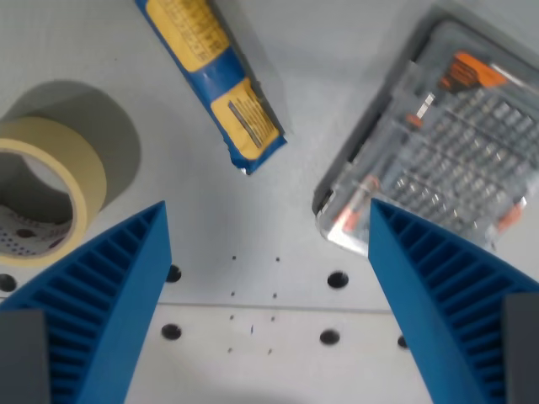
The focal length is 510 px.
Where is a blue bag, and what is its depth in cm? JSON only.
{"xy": [215, 76], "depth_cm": 32.7}
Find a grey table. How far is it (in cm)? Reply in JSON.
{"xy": [253, 278], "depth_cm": 42.8}
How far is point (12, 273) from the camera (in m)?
0.42
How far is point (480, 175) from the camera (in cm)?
37.0
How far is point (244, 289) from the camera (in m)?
0.43
